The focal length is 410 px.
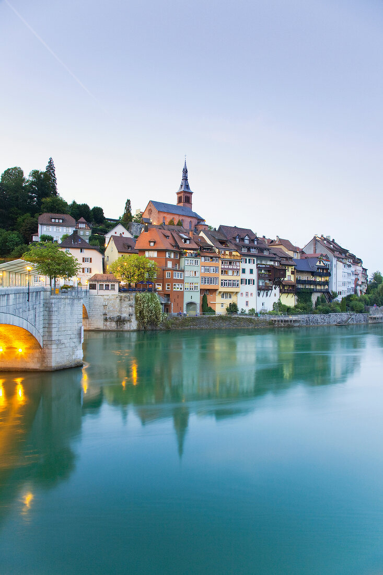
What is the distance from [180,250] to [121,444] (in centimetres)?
4207

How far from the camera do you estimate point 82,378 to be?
2308 centimetres

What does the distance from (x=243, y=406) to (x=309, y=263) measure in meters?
60.7

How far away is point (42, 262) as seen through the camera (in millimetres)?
42906

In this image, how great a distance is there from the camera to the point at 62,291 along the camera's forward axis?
80.7 ft

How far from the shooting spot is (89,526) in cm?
970

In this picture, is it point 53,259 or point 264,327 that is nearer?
point 53,259

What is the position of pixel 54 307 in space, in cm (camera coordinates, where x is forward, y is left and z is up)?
(2184, 739, -108)

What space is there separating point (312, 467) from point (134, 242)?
52.5 metres

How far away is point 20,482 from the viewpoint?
38.3 feet

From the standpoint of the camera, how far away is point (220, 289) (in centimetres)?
5825

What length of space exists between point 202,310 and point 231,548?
4755cm

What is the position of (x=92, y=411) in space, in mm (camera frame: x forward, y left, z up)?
(18266, 4467, -5583)

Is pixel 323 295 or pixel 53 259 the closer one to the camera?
pixel 53 259

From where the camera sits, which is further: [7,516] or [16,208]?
[16,208]

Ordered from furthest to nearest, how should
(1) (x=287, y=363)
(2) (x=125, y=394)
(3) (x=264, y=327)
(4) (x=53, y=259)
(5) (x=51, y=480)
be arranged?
(3) (x=264, y=327)
(4) (x=53, y=259)
(1) (x=287, y=363)
(2) (x=125, y=394)
(5) (x=51, y=480)

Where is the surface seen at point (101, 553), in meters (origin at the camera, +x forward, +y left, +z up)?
(8.79, 1.95, -5.76)

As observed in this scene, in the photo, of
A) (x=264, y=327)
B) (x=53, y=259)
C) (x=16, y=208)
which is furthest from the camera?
(x=16, y=208)

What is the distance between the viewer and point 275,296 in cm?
6725

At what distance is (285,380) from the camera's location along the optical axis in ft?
85.2

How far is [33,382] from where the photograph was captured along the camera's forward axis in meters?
21.1

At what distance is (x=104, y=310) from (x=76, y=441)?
3363 centimetres

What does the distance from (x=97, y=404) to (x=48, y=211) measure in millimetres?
60452
